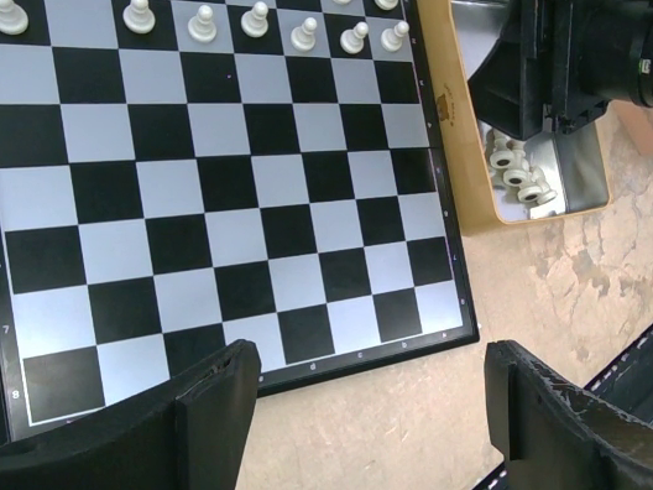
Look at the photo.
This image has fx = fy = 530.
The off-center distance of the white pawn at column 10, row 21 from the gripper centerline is 0.193 metres to the left.
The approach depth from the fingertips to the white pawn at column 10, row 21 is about 0.189 metres.
